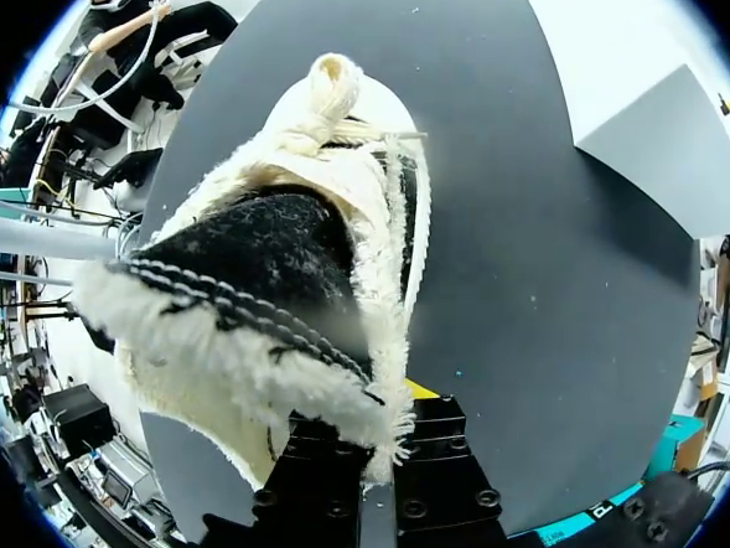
Could you estimate how far the spot at [558, 88] is from the camera?
A: 26.2 cm
B: 14.7 cm
B
What is the Euclidean distance between the spot at [249, 72] and the spot at [544, 411]?
A: 37.1 cm
B: 67.2 cm
A
Which is at a greater distance from the camera, the spot at [288, 79] or the spot at [544, 411]?
A: the spot at [288, 79]
B: the spot at [544, 411]
A
